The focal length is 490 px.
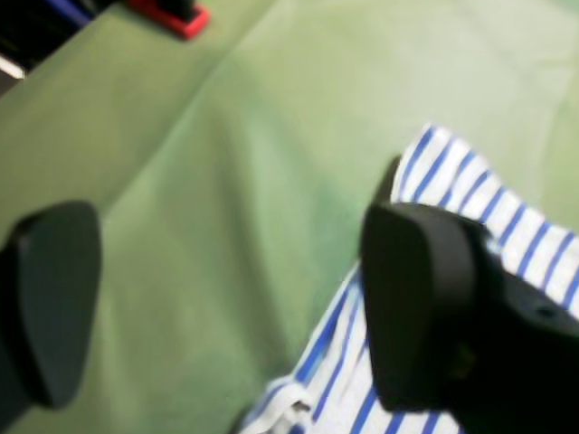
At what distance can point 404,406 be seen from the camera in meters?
0.091

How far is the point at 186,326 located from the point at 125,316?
0.107ft

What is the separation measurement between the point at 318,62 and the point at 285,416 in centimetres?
26.2

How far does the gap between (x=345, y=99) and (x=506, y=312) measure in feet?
1.031

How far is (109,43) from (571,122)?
366 mm

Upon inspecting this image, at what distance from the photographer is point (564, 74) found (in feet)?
1.525

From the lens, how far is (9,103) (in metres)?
0.295

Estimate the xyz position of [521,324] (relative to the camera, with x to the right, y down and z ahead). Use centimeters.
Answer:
(3.4, 1.6, 7.6)

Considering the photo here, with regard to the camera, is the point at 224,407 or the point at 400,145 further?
the point at 400,145

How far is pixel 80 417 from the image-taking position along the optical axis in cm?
21.6

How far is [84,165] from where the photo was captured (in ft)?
0.943

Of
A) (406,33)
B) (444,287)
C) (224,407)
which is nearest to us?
(444,287)

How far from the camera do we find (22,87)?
0.998 feet

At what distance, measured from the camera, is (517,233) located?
35.3 centimetres

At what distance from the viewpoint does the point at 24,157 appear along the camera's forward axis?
279 mm

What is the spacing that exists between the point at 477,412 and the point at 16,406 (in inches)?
3.13

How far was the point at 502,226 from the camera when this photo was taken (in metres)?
0.352

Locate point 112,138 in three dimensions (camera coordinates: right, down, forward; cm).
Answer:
(-11.1, -4.9, 30.3)

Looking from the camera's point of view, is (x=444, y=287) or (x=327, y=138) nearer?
(x=444, y=287)

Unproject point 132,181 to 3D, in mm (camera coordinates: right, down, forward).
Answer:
(-95, -21, 291)

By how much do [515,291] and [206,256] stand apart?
0.701ft

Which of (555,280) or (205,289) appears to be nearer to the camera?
(205,289)

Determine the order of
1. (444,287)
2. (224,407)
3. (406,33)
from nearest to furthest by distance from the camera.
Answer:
(444,287) → (224,407) → (406,33)
